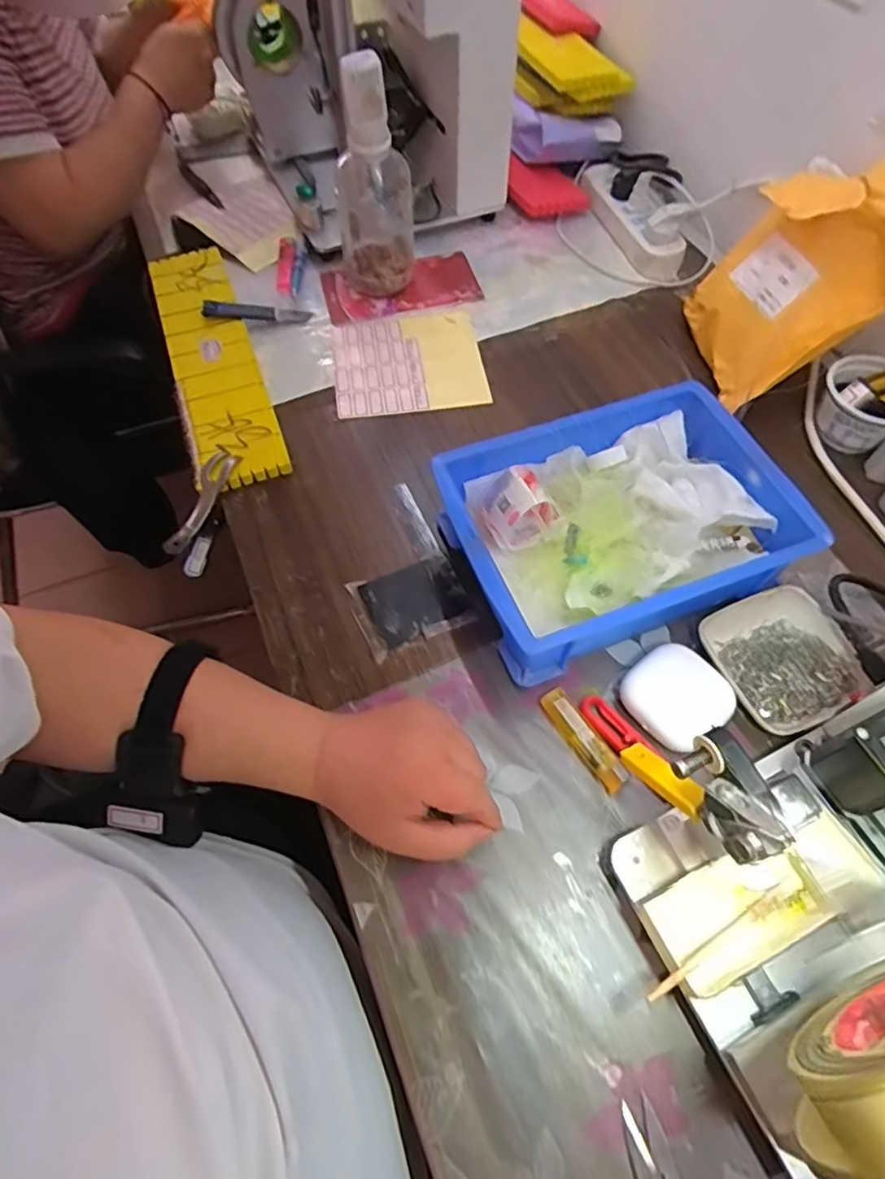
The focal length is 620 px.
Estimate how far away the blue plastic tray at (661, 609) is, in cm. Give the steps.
Endpoints: (500, 654), (826, 524)
Actual span ≈ 27.2 cm
Span in the image = √((826 − 500)² + (654 − 524)²) = 351 px
Distance = focal length × actual span / span in the image = 620 × 27.2 / 351 = 48.0 cm
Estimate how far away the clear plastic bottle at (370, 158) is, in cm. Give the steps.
Endpoints: (370, 48), (377, 298)
Actual span ≈ 25.2 cm
Span in the image = √((377 − 370)² + (298 − 48)²) = 250 px
Distance = focal length × actual span / span in the image = 620 × 25.2 / 250 = 62.5 cm
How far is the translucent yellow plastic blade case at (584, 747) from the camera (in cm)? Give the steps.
Endpoints: (546, 693), (621, 788)
Actual span ≈ 8.4 cm
Span in the image = √((621 − 546)² + (788 − 693)²) = 121 px
Distance = focal length × actual span / span in the image = 620 × 8.4 / 121 = 43.0 cm
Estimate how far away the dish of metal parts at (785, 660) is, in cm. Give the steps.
Endpoints: (746, 597), (828, 721)
Actual span ≈ 10.7 cm
Span in the image = √((828 − 746)² + (721 − 597)²) = 149 px
Distance = focal length × actual span / span in the image = 620 × 10.7 / 149 = 44.5 cm
